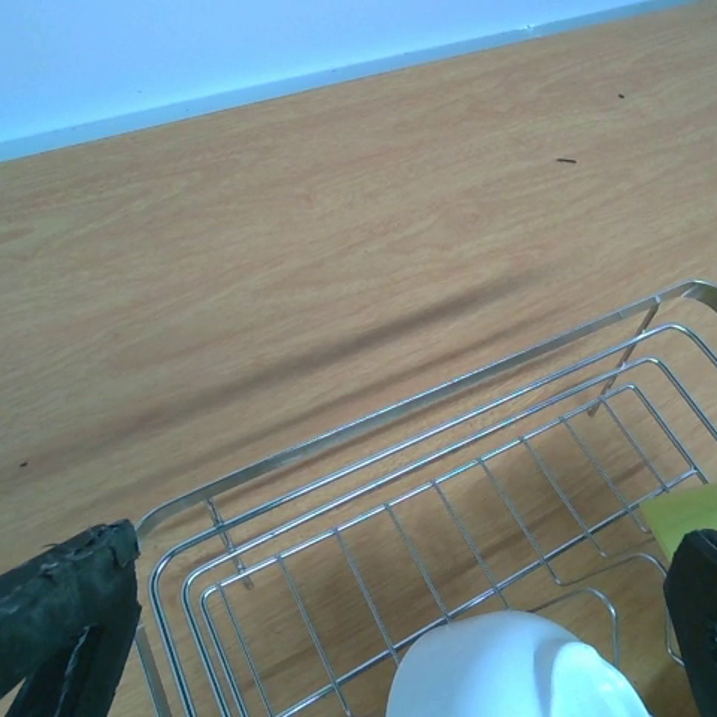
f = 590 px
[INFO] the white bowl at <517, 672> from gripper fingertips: 13 cm
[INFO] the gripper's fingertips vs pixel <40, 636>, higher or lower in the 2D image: higher
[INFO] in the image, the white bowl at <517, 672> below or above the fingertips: below
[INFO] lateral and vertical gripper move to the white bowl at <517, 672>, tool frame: 4 cm to the right; 11 cm down
